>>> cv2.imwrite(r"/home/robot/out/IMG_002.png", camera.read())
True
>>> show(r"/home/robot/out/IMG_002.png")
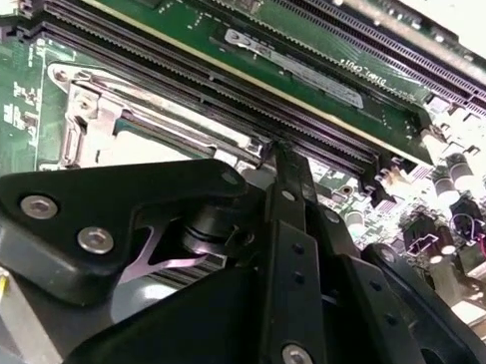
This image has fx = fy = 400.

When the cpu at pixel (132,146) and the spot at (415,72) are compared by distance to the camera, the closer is the spot at (415,72).
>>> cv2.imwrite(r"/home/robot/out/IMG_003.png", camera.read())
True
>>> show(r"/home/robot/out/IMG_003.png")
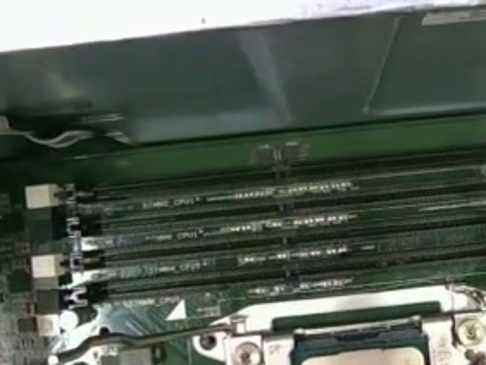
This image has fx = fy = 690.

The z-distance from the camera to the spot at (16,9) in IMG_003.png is seven centimetres.
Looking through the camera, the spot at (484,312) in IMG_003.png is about twenty centimetres away.
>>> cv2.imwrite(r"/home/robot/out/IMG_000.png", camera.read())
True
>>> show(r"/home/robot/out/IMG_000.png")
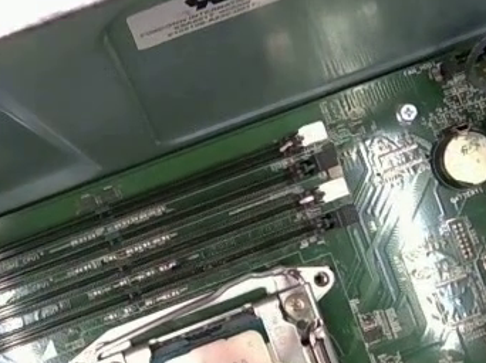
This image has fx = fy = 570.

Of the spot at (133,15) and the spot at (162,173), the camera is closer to the spot at (133,15).
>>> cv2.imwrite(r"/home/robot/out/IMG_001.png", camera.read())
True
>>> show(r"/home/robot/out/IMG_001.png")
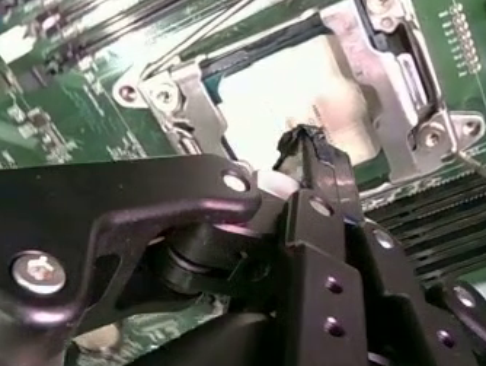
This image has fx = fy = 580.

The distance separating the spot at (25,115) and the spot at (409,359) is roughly fifteen centimetres.
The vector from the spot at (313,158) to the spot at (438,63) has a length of six centimetres.
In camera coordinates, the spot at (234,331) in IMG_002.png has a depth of seven centimetres.
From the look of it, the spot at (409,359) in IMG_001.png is nine centimetres from the camera.
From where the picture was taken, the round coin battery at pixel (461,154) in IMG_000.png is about twenty-one centimetres away.
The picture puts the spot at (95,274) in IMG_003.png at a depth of twenty-two centimetres.
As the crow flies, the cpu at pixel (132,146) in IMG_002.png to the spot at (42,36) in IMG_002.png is five centimetres.
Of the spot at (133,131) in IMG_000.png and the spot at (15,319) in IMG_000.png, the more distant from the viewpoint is the spot at (15,319) in IMG_000.png.
